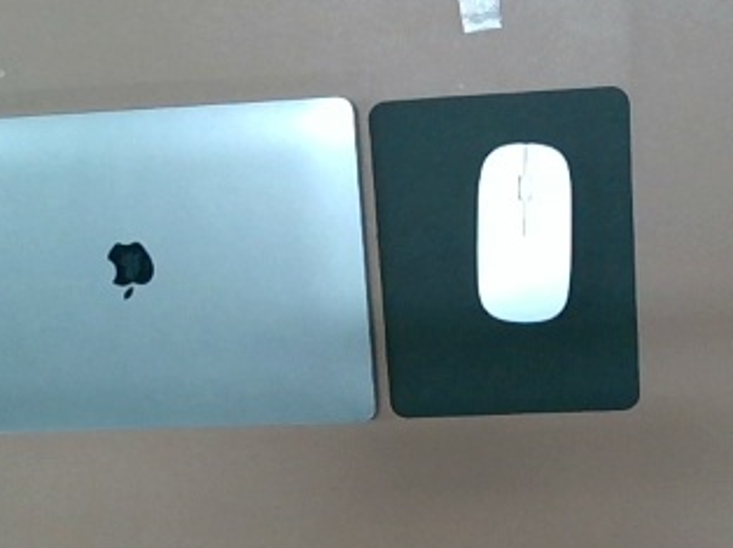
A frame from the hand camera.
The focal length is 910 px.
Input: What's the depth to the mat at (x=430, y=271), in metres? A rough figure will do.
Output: 0.58 m or so.
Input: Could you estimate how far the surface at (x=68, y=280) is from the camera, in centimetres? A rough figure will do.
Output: Somewhere near 62 cm.
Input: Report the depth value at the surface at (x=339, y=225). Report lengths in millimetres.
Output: 577 mm, roughly.
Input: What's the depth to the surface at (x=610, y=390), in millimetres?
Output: Close to 574 mm.
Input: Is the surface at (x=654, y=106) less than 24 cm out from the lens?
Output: Nope.
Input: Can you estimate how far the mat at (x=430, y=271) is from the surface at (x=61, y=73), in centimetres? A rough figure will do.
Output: That's roughly 27 cm.
